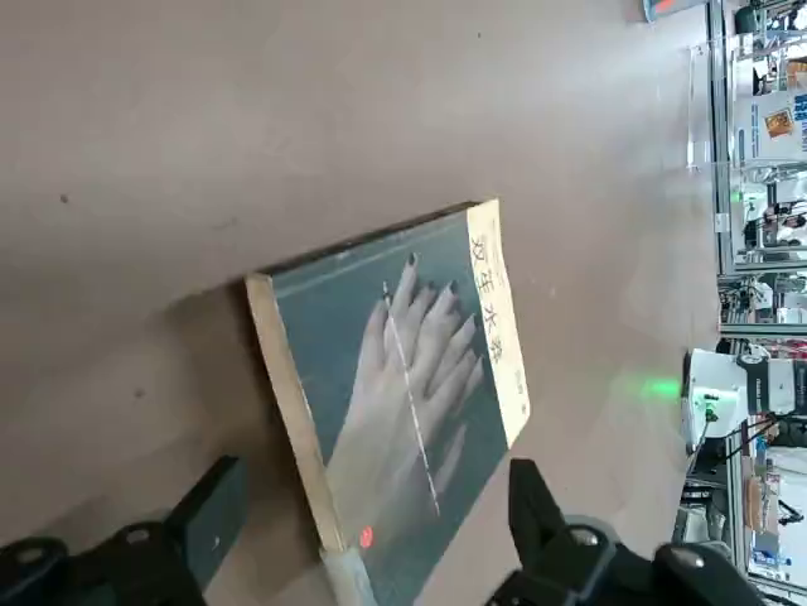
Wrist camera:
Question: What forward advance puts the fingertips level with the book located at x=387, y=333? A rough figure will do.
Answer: About 7 centimetres

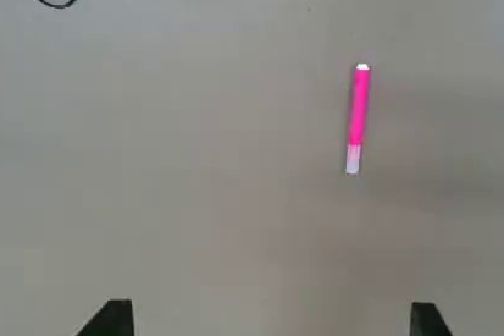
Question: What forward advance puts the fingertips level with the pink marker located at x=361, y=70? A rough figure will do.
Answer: About 41 centimetres

